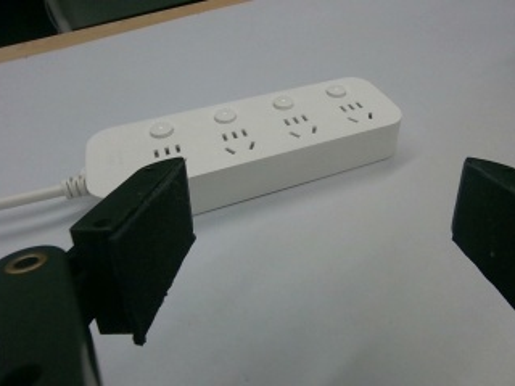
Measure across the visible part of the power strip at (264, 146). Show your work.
True size ≈ 19.7 cm
Opposite edges: (88, 184), (400, 118)
Size in pixels = √((400 - 88)² + (184 - 118)²) = 319 px
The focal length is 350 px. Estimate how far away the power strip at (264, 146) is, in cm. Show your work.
Distance = focal length · true size / size in pixels = 350 · 19.7 / 319 = 21.6 cm
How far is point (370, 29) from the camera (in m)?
0.431
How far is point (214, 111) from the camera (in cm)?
24.1
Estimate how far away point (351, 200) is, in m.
0.228
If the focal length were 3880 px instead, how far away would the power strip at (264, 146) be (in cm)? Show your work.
Distance = focal length · true size / size in pixels = 3880 · 19.7 / 319 = 239.6 cm
